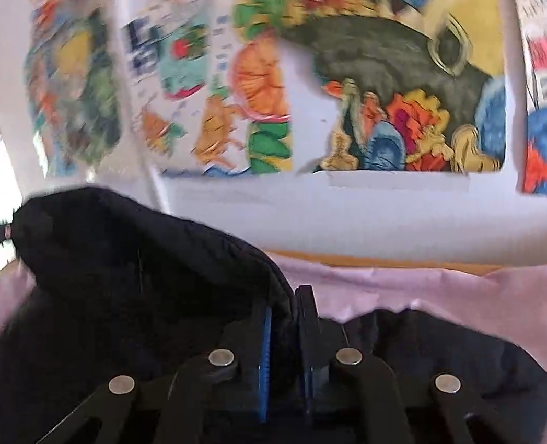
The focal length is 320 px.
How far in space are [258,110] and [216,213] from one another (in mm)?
185

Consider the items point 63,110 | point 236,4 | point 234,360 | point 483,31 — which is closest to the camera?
point 234,360

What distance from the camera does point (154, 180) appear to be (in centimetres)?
54.1

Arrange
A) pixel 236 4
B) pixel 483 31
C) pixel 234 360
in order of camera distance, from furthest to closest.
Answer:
pixel 236 4 > pixel 483 31 > pixel 234 360

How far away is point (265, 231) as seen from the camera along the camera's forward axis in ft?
1.554

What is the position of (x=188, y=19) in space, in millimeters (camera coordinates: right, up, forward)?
(-122, 284, 375)

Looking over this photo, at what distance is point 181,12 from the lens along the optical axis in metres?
0.375

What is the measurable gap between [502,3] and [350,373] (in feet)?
1.186

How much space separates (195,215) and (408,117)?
1.198 feet

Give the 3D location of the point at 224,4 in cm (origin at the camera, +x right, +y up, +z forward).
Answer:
(-6.6, 28.2, 34.5)

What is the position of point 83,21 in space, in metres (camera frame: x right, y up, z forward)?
(-0.384, 0.395, 0.462)

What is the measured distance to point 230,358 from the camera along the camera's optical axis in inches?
3.12

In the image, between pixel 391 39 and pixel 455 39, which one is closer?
pixel 455 39

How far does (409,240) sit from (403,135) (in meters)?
0.132

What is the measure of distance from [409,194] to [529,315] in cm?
20.2

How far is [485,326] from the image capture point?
0.719 ft

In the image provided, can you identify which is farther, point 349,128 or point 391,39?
point 349,128

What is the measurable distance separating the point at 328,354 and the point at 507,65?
13.23 inches

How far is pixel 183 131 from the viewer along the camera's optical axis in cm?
45.5

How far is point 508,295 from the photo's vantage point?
23.3 centimetres

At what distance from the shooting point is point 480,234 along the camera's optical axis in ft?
1.073

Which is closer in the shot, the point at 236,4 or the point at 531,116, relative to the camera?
the point at 531,116

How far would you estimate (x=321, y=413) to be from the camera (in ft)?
0.217
